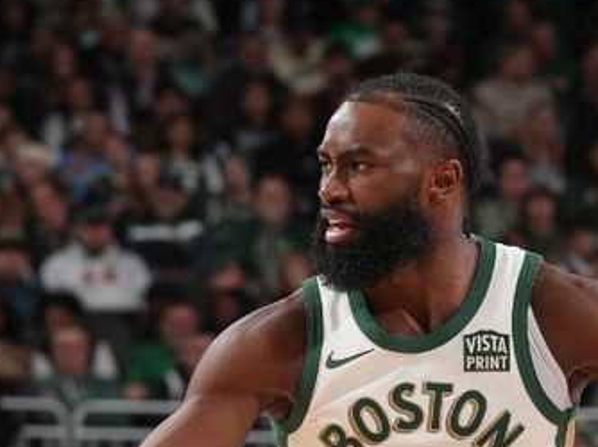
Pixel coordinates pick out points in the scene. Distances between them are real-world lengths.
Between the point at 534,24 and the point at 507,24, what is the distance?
0.17 meters

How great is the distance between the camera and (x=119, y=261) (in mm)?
13701

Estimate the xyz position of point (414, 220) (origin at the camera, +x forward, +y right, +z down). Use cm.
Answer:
(519, 24, -1)

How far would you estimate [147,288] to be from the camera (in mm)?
13611

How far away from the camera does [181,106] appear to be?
1485 cm

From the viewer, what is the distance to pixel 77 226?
13.9 metres

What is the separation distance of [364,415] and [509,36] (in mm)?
10967

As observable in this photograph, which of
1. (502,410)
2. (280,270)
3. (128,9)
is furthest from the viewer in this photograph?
(128,9)

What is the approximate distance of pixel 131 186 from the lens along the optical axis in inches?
560

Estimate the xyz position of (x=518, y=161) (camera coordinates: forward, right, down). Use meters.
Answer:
(14.30, 1.24, -0.35)

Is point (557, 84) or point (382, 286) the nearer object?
point (382, 286)

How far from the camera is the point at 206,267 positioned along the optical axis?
541 inches

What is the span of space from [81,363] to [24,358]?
0.30m

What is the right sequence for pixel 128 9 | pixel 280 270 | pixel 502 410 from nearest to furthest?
1. pixel 502 410
2. pixel 280 270
3. pixel 128 9

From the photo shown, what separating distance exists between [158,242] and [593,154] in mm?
2679

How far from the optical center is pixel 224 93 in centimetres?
1533

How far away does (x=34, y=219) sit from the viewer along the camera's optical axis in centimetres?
1399

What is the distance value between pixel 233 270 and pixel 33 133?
7.18 ft

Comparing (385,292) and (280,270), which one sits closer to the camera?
(385,292)

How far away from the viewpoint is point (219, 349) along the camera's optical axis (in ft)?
17.1

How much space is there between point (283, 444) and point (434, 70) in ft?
32.8

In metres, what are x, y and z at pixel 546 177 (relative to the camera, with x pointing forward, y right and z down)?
(14.69, 1.44, -0.27)

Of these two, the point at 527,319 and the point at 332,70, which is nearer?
the point at 527,319
